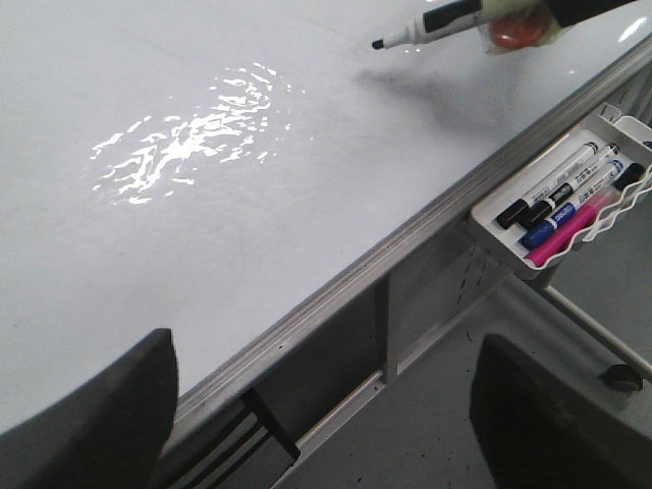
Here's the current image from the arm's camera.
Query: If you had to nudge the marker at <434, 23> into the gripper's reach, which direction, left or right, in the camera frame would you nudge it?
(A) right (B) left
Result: (B)
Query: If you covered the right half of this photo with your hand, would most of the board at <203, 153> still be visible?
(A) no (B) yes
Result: (B)
